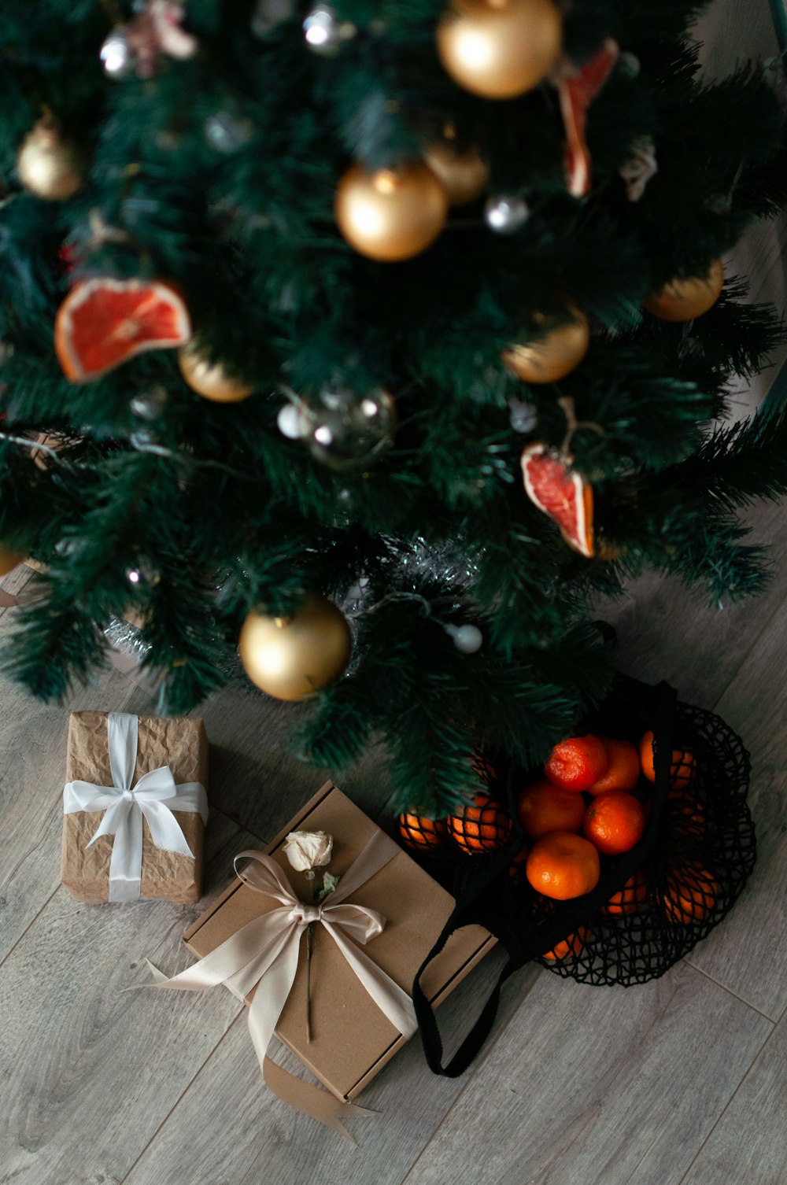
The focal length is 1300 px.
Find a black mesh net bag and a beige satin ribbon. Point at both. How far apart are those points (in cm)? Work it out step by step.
Black mesh net bag: at (628, 882), depth ~ 108.4 cm
Beige satin ribbon: at (278, 967), depth ~ 107.1 cm
Gap across the image ~ 29.9 cm
Depth gap = 108.4 - 107.1 = 1.3 cm
Total distance = sqrt(gap across the image**2 + depth gap**2) = sqrt(29.9**2 + 1.3**2) = 29.9 cm
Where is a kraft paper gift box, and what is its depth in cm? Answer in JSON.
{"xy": [333, 976], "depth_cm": 107.4}
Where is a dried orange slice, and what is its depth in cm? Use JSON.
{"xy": [116, 325], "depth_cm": 67.0}
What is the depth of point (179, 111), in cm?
62.8
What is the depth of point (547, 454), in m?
0.759
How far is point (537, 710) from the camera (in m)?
0.854
